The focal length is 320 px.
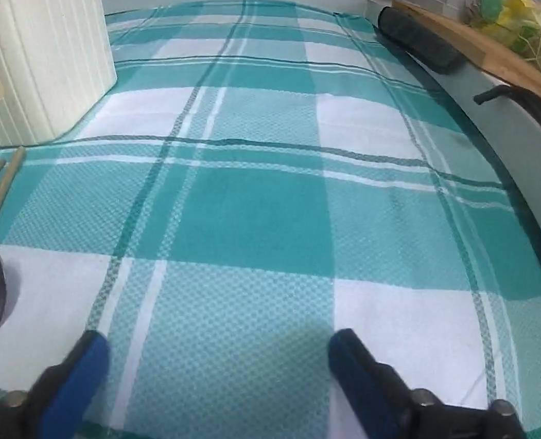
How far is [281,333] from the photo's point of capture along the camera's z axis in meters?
0.117

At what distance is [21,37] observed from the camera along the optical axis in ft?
0.432

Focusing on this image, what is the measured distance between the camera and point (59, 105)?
7.35 inches

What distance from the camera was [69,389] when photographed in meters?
0.065

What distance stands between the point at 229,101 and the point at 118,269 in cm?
16.3

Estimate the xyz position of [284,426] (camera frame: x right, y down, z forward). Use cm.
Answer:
(0.8, 7.1, 9.3)

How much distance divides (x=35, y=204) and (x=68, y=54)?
12.2 centimetres

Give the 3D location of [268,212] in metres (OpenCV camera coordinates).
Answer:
(-0.001, -0.004, 0.160)

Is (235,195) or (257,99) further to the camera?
(257,99)

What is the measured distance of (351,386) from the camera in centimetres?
8.9

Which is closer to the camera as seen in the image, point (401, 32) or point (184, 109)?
point (184, 109)

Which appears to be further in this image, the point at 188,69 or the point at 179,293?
the point at 188,69

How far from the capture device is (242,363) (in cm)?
10.8

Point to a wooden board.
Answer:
[495,53]

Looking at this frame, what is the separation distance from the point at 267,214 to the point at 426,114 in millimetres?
214

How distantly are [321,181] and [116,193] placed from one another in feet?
0.381

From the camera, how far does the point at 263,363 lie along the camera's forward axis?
0.356 feet

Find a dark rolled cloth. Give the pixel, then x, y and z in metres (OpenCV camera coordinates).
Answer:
(420, 37), at (0.199, -0.229, 0.319)

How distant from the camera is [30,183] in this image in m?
0.163
